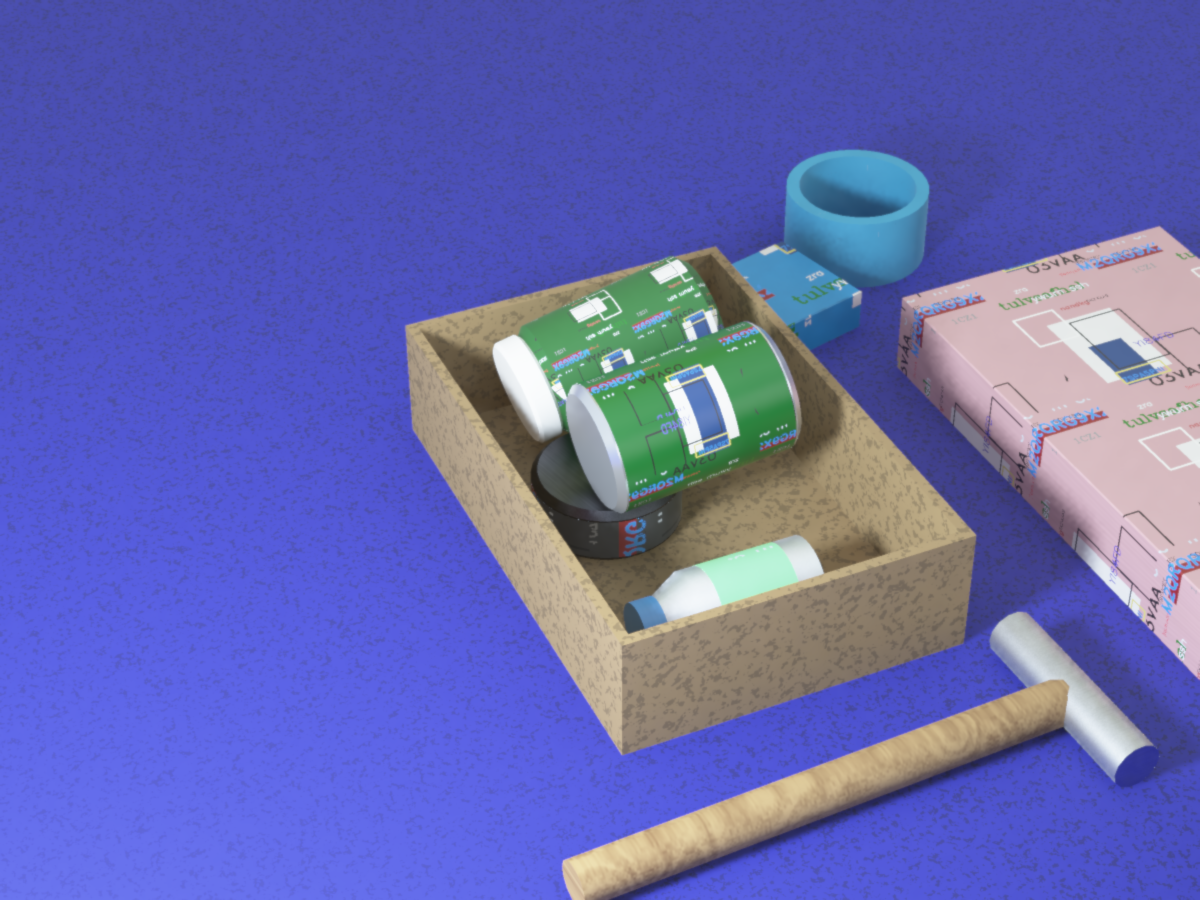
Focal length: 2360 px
What is the depth value of the hammer seen at column 885, row 768? (Unit: m) No need to be exact.
1.2 m
What is the depth value of the can seen at column 683, row 416? (Unit: m) No need to be exact.
1.2 m
What is the depth value of pixel column 33, row 858? (Unit: m) No need to be exact.
1.1 m
What is the depth value of the jar seen at column 601, row 339? (Unit: m) No need to be exact.
1.3 m
What is the depth value of pixel column 363, row 27? (Unit: m) No need to be exact.
1.8 m
What is the depth value of pixel column 381, row 606? (Unit: m) No need to be exact.
1.3 m
